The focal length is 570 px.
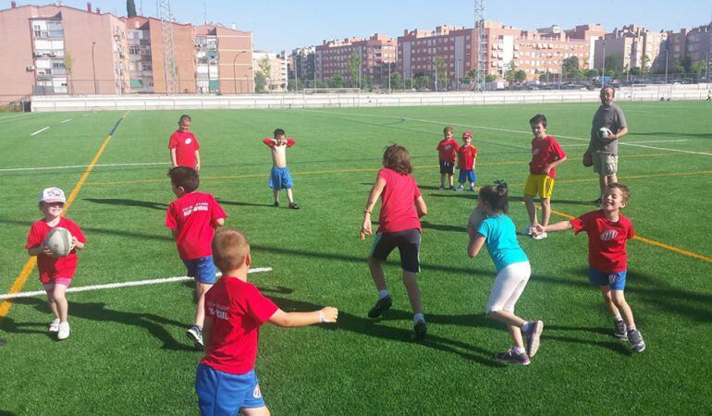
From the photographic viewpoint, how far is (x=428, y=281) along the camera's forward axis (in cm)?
661

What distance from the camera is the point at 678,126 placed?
28.8 metres

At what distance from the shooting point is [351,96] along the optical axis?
205ft

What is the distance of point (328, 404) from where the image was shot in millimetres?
4012

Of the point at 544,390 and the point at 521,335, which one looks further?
the point at 521,335

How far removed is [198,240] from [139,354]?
1.08 m

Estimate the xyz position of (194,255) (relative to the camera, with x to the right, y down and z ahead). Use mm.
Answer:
(-1395, 412, 4902)

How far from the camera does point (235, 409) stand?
3072 millimetres

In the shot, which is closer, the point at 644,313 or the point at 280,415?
the point at 280,415

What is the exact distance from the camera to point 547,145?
8383 millimetres

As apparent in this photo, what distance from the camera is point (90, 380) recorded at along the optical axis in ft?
14.4

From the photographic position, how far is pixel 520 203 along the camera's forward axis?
11.3 m

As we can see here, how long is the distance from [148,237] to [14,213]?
3.78 metres

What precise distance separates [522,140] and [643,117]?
16.5m

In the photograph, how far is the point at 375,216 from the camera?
10.1 meters

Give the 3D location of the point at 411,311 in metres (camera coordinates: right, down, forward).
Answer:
(0.57, 1.04, 5.74)

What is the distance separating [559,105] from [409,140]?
3919 cm

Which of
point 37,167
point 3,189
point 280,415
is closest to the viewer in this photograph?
point 280,415

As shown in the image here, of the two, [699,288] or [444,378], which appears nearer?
[444,378]

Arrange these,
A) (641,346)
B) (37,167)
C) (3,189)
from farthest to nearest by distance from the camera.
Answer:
(37,167)
(3,189)
(641,346)

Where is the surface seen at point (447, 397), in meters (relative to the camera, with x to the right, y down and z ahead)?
(0.66, 1.37, 4.09)

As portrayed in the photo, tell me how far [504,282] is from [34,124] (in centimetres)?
3881

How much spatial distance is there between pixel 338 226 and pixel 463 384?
5331 millimetres
